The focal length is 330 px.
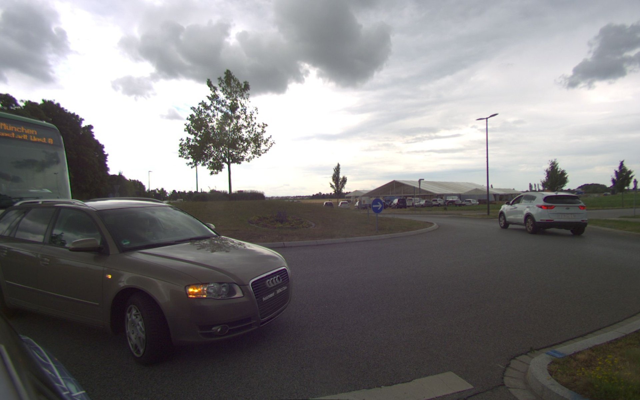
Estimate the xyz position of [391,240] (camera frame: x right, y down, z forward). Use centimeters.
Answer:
(252, 131, 1090)

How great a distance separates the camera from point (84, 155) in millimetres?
44282

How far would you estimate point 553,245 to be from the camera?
32.4ft

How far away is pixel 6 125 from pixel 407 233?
11217mm

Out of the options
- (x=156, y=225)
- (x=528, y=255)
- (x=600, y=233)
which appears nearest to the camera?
(x=156, y=225)

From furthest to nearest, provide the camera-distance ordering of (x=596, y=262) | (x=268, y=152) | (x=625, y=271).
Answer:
(x=268, y=152), (x=596, y=262), (x=625, y=271)

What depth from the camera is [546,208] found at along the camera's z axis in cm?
1223

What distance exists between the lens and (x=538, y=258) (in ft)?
24.6

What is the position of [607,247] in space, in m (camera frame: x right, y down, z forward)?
(8.10, 1.32, 9.21)

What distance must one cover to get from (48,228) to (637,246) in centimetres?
1378

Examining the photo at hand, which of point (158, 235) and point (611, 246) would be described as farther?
point (611, 246)

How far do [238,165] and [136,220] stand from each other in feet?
60.7

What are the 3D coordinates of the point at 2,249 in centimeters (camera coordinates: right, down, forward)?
(-356, 56, 379)

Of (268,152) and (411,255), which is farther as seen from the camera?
(268,152)

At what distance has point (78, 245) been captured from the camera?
3.96 meters

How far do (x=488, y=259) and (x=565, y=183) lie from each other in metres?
41.5

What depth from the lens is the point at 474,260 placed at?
7.40 meters

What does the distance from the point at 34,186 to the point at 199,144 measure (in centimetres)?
1117

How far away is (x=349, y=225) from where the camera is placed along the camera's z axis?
13998 mm

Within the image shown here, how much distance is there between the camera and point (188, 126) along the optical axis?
19401mm

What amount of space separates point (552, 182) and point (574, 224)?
3380cm

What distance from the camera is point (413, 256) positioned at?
8.07 m

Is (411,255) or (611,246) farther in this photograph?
(611,246)
